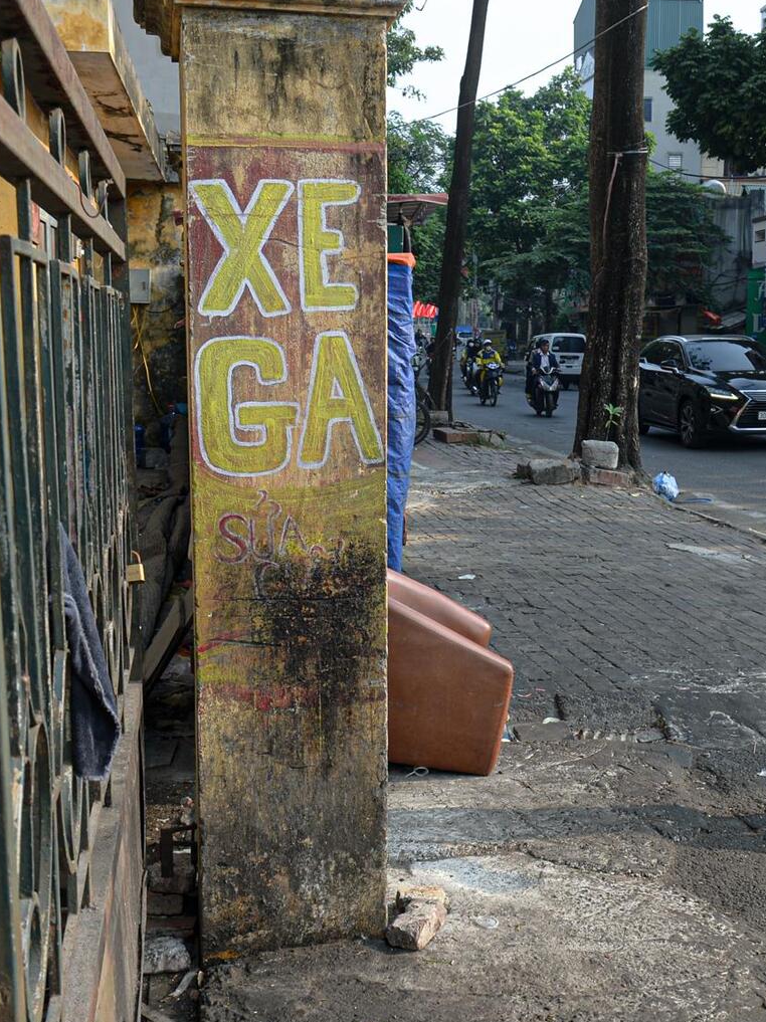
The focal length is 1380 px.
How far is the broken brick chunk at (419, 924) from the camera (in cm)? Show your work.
Endpoints: (436, 900), (396, 948)
Actual size: about 16.4 cm
Size in pixels = sqrt((436 - 396)^2 + (948 - 900)^2) = 62 px
Depth = focal length * actual size / size in pixels = 1380 * 16.4 / 62 = 365.0 cm
